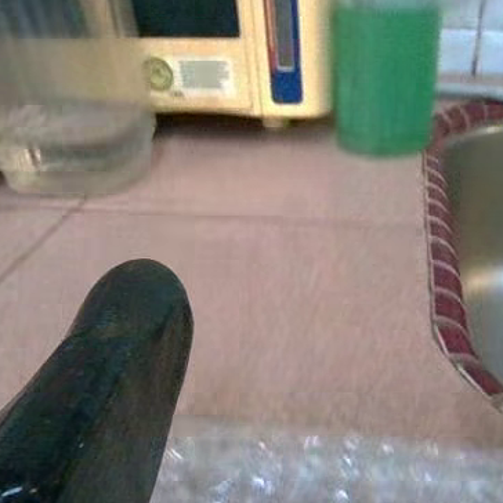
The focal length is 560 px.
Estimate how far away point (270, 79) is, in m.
0.32
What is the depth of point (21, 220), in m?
0.28
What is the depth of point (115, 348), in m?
0.07
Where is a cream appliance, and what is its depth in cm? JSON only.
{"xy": [234, 25], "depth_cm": 30.7}
